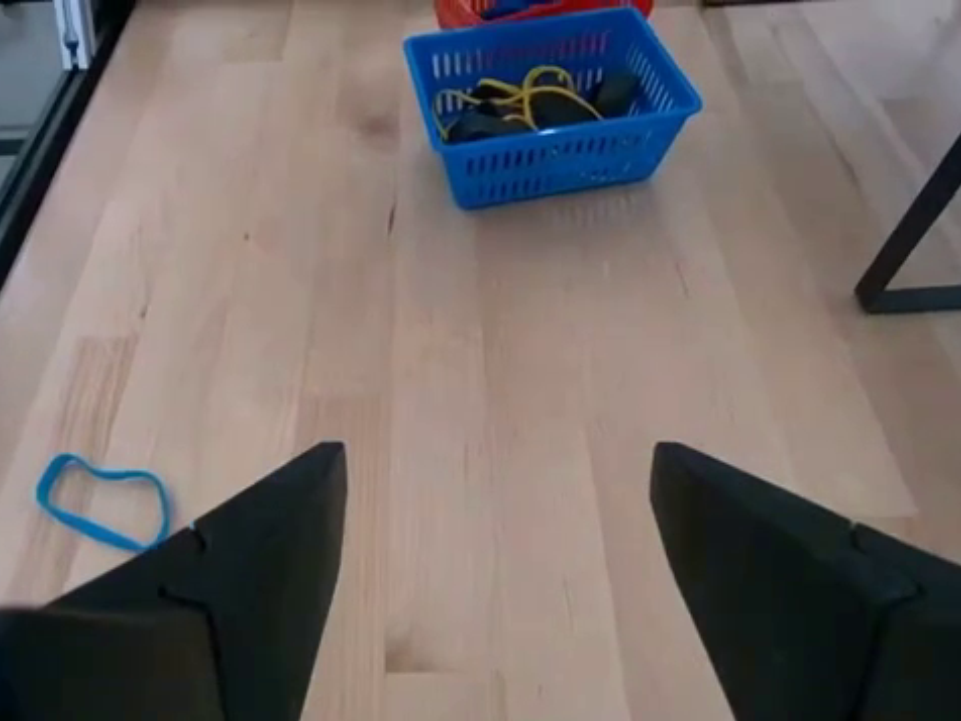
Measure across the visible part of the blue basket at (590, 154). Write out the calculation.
True size ≈ 15.9 cm
Opposite edges: (427, 125), (686, 82)
Apparent size = √((686 - 427)² + (125 - 82)²) = 263 px
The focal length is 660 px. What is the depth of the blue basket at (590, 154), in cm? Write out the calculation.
Depth = focal length × true size / apparent size = 660 × 15.9 / 263 = 39.9 cm
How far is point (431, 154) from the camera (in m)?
0.434
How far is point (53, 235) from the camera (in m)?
0.409
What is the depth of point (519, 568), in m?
0.281
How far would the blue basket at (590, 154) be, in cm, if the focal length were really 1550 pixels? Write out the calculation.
Depth = focal length × true size / apparent size = 1550 × 15.9 / 263 = 93.7 cm
